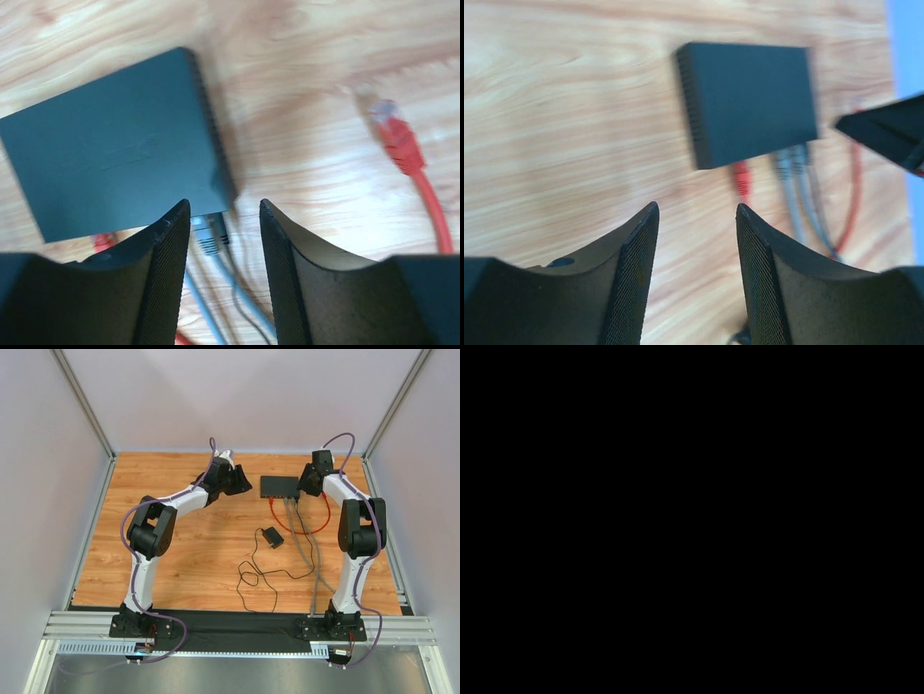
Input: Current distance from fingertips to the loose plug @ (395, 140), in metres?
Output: 0.094 meters.
